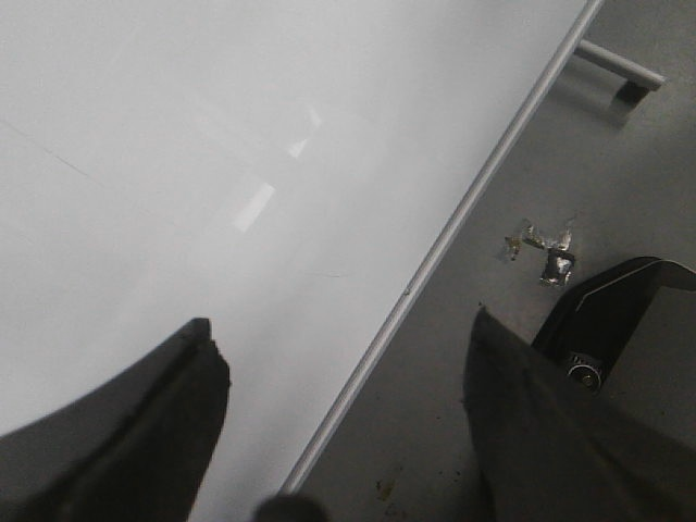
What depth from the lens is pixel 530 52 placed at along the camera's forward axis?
0.367 metres

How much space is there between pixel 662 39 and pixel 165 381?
1301mm

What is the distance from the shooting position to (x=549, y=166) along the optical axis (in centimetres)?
108.0

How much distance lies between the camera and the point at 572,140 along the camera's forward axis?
1089 mm

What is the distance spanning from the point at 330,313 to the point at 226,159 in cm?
11.7

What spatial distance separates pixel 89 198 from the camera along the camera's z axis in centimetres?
23.3

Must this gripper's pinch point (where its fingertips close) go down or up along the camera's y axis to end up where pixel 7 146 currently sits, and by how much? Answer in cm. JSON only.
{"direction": "up", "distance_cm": 6.8}

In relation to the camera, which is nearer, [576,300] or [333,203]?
[333,203]

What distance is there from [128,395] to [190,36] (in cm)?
20.0

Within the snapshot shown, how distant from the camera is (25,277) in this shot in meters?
0.226

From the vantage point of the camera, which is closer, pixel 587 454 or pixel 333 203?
pixel 587 454

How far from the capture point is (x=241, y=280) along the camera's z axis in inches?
11.48

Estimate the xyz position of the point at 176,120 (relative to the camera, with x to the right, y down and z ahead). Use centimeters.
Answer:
(-7.8, -5.4, 24.6)

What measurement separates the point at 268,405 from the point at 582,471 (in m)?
0.277

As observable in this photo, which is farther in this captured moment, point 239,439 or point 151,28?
point 239,439

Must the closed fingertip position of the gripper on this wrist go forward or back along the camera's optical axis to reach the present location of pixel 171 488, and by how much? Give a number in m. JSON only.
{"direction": "back", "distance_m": 0.030}

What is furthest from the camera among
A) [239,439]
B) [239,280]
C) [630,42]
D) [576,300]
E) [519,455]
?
[630,42]

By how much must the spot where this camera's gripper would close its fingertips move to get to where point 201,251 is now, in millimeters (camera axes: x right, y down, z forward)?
(-74, -27, 157)

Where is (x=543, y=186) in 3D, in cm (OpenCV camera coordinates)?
(38.8, -10.5, 107.3)

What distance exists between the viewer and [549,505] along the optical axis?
76 millimetres

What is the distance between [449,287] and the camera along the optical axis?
104.1 cm

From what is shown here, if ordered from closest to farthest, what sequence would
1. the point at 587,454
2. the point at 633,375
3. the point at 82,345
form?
the point at 587,454, the point at 82,345, the point at 633,375

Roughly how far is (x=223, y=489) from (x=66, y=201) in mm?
198

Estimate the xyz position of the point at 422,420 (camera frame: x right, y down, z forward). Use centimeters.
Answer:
(13.0, 32.0, 94.9)

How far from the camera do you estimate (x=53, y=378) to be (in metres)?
0.246

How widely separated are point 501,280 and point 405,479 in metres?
0.403

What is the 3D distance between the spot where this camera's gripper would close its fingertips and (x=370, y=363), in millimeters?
249
